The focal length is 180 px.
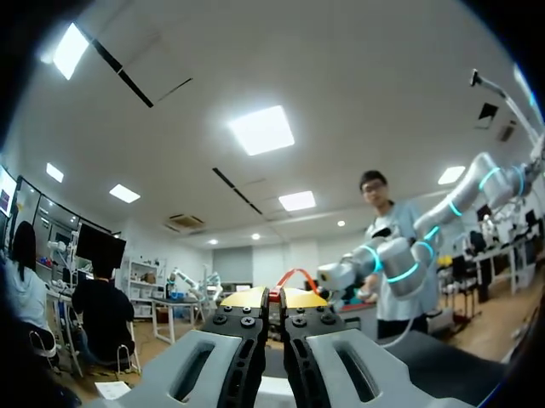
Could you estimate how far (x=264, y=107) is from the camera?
1583mm

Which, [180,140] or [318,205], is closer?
[180,140]

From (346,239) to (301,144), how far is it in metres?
3.672

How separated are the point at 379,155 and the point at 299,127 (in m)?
1.362

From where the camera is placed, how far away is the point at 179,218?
379.9 centimetres

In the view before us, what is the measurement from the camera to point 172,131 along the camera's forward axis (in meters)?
1.670

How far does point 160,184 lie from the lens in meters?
2.575

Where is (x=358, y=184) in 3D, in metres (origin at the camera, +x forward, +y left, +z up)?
(2.999, -1.468, 0.471)

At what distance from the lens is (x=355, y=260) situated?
463 mm

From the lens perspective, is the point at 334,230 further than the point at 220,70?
Yes

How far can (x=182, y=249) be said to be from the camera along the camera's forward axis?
16.295ft

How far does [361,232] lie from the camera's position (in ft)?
15.948

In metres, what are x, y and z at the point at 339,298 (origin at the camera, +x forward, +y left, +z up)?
(0.379, -0.151, -0.214)

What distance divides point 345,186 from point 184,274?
3057 millimetres

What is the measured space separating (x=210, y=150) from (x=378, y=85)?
6.787 feet

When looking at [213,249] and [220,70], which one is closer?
[220,70]

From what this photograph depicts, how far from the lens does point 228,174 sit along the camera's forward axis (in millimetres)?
2566
